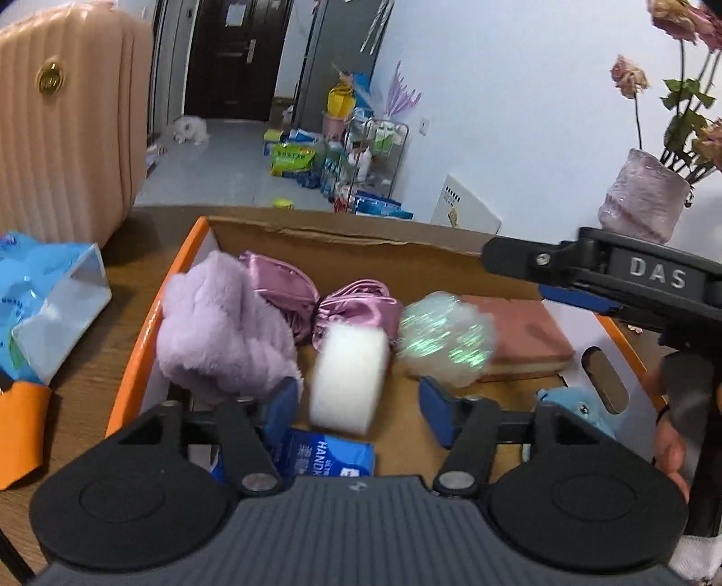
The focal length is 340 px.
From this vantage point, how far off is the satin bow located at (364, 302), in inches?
8.8 inches
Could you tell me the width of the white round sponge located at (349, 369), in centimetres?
3.4 centimetres
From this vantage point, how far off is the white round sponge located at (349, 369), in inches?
6.3 inches
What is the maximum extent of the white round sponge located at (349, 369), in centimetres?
5.6 centimetres
